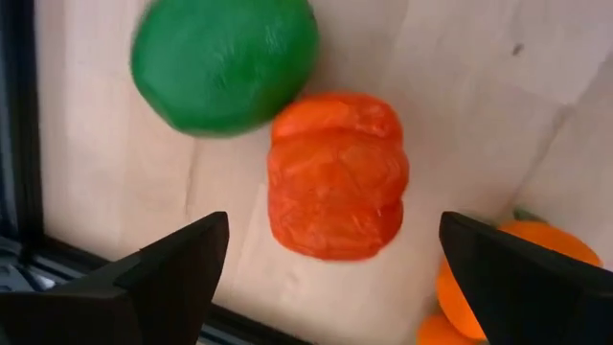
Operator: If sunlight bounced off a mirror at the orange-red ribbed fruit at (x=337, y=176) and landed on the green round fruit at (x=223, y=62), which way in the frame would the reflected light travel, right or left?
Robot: left
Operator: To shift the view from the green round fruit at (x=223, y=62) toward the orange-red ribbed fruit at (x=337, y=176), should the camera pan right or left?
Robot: right
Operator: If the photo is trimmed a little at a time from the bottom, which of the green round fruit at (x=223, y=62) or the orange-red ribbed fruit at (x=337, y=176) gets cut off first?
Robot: the orange-red ribbed fruit
